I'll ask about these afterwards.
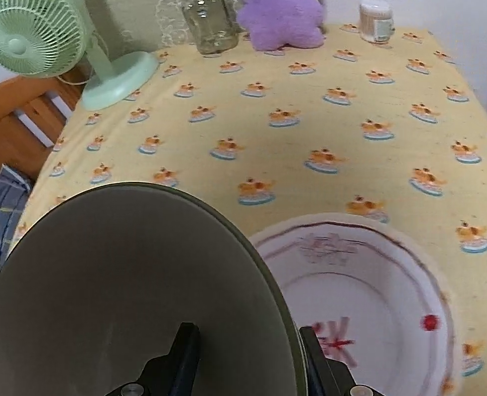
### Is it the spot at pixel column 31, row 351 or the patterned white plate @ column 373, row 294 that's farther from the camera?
The patterned white plate @ column 373, row 294.

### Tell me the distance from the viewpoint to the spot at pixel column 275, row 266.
22.5 centimeters.

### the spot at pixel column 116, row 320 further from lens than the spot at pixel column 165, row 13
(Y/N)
N.

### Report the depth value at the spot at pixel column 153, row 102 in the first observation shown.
46.9 centimeters.

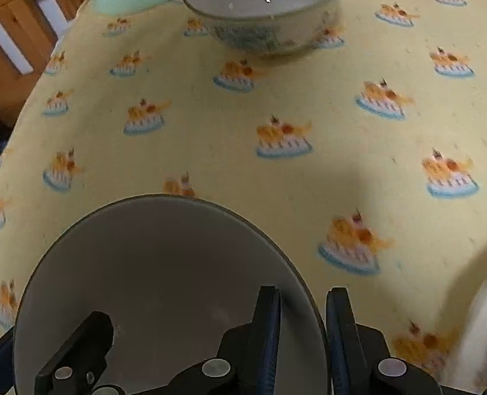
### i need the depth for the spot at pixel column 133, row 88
29.7 centimeters.

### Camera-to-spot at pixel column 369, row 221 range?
20.4 centimeters.

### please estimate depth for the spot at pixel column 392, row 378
6.8 centimeters.

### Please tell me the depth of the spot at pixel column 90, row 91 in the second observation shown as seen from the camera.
30.8 centimeters.

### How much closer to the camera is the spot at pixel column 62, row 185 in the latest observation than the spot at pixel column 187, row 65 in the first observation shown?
24.8 centimeters.

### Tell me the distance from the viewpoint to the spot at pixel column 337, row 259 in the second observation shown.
19.7 centimeters.

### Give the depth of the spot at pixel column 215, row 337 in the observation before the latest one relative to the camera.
9.6 centimeters.

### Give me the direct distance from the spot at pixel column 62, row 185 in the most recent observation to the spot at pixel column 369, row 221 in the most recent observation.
23.0 centimeters.

